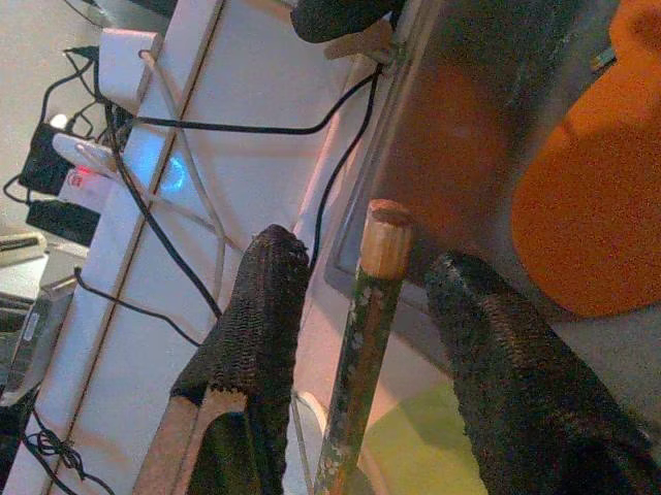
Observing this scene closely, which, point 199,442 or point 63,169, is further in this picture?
point 63,169

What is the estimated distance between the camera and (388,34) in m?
0.441

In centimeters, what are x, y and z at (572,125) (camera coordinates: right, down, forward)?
(21.7, -11.5, 38.0)

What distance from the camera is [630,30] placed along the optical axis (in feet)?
1.075

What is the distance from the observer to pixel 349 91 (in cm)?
48.9

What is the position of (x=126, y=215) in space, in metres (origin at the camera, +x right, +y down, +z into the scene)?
(-0.218, -0.038, 0.436)

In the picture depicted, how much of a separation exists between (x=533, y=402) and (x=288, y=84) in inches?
19.16

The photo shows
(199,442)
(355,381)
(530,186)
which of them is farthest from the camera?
(530,186)

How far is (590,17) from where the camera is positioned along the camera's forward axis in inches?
17.19

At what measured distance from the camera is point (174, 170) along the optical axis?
1.523 feet

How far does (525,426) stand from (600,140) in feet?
1.200

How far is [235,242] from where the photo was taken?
0.492 m

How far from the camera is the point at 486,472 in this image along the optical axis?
7.0 cm

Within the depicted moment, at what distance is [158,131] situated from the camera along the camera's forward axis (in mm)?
441

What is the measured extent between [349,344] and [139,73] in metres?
0.416

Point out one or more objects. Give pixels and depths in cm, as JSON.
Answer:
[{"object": "wooden stick", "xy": [367, 310], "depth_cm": 9.5}]

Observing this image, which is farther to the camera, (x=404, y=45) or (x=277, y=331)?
(x=404, y=45)

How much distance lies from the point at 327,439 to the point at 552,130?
0.431 m
